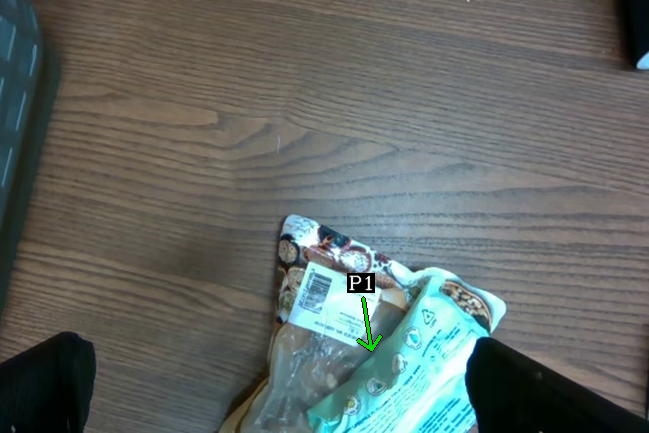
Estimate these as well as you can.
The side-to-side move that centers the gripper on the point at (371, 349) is 6.0 centimeters right.
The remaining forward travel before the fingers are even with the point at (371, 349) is 11.0 centimeters.
